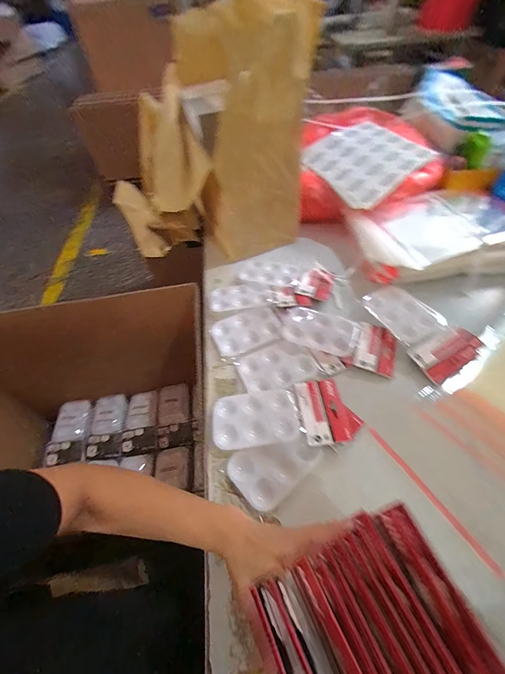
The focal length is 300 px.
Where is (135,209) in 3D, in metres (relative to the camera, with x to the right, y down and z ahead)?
(-0.269, -0.292, 0.691)

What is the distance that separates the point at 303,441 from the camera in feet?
1.386

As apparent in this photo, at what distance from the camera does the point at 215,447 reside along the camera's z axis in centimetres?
43.1

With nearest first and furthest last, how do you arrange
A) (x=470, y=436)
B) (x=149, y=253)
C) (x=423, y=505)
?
(x=423, y=505) → (x=470, y=436) → (x=149, y=253)

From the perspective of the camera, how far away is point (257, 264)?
665mm

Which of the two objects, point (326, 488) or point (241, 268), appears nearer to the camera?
point (326, 488)

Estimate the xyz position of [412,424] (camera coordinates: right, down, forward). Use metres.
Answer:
(0.244, 0.134, 0.458)

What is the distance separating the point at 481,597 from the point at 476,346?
0.341m

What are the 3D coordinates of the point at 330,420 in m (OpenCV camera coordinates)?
(0.113, 0.121, 0.436)

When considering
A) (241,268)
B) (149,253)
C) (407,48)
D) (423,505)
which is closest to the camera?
(423,505)

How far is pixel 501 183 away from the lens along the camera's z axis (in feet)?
2.153

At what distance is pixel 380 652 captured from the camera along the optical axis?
0.181 metres

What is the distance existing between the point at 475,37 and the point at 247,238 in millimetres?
2295

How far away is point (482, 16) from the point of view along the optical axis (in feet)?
5.619

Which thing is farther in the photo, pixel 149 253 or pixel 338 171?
pixel 149 253

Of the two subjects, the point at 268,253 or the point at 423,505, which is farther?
the point at 268,253

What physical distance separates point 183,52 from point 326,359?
648mm

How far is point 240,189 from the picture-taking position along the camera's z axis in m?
0.592

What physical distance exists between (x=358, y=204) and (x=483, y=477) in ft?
1.737

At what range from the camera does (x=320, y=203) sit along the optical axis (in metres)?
0.695

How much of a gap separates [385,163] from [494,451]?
1.974 feet

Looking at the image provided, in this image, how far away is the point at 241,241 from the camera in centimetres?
70.3

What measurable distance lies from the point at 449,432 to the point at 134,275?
893 millimetres
